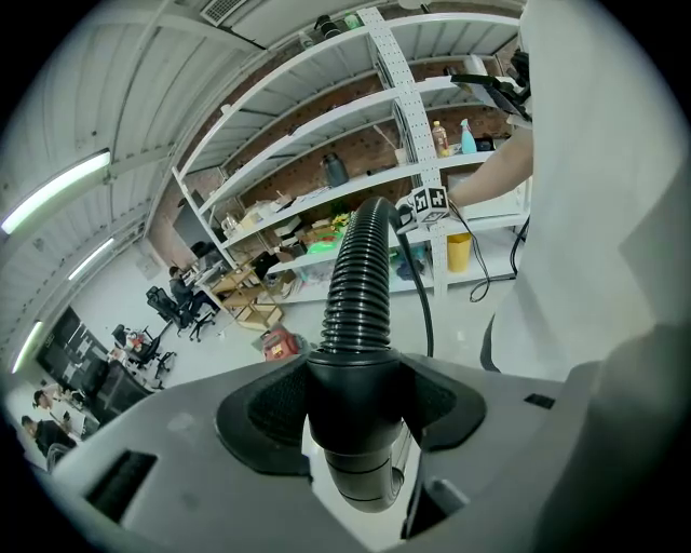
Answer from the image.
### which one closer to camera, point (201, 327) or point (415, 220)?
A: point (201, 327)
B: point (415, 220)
B: point (415, 220)

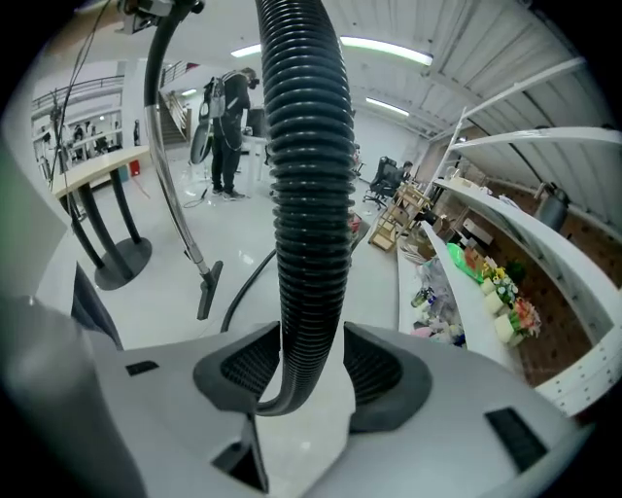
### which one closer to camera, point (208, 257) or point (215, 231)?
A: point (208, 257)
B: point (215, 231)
A: point (208, 257)

